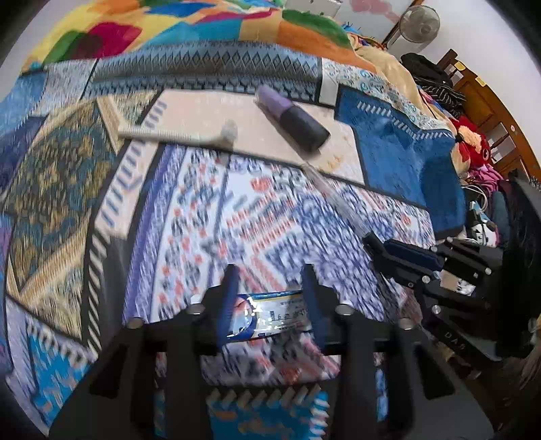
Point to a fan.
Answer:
(420, 24)

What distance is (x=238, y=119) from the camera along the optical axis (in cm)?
16.5

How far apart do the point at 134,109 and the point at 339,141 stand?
20.4cm

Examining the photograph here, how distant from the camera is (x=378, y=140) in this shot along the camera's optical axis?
23.3cm

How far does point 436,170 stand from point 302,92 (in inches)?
9.82

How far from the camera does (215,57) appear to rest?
0.205 meters

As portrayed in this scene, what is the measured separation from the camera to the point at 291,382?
10.3 cm

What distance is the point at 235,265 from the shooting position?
11.5 cm

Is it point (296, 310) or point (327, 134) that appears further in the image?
point (327, 134)

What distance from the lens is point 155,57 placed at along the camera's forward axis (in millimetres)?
189

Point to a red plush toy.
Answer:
[472,142]

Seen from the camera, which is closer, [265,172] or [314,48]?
[265,172]

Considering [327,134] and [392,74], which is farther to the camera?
[392,74]

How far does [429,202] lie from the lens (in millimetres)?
255

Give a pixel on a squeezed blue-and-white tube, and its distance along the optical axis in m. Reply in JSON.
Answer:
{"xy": [271, 319], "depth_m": 0.109}

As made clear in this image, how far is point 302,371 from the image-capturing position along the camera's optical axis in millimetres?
107

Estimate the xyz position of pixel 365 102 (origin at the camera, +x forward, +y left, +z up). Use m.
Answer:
(0.257, -0.145, 0.177)

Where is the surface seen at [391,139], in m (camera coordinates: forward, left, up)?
(0.274, -0.193, 0.126)

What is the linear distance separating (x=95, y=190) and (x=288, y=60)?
267 mm

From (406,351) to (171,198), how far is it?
0.147m
